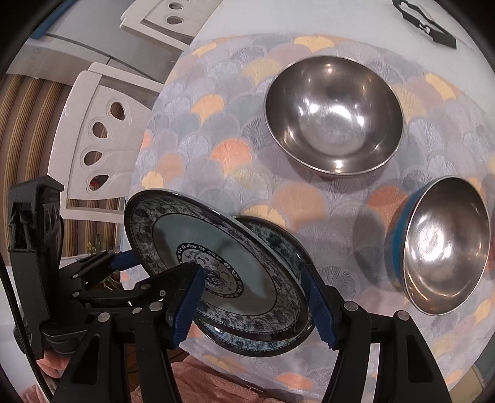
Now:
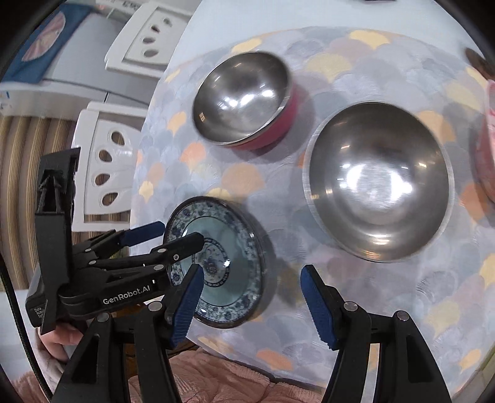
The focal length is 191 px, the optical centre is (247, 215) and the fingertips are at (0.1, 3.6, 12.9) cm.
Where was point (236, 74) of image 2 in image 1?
[324, 79]
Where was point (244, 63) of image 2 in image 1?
[337, 69]
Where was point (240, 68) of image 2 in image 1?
[331, 74]
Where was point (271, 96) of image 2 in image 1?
[359, 121]
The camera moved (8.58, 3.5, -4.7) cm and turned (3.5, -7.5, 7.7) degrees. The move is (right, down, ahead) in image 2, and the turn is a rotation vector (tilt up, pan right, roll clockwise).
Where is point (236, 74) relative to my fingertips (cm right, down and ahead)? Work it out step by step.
In image 1: (324, 79)
Lens distortion: too large to triangulate
Depth ≈ 18.3 cm
Right of the camera ≈ -1.3 cm
Down from the camera ≈ -16.9 cm
From the fingertips = (right, down, depth) - fingertips = (-1.3, -16.9, 18.3) - (0.1, 3.6, 12.9) = (-1.4, -20.5, 5.4) cm
Would the fingertips close on that exact spot? no
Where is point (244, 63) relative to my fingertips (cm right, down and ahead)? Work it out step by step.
In image 1: (337, 69)
Lens distortion: too large to triangulate
Depth ≈ 17.1 cm
Right of the camera ≈ -0.3 cm
Down from the camera ≈ -17.8 cm
From the fingertips = (right, down, depth) - fingertips = (-0.3, -17.8, 17.1) - (0.1, 3.6, 12.9) = (-0.4, -21.4, 4.2) cm
Would the fingertips close on that exact spot? no
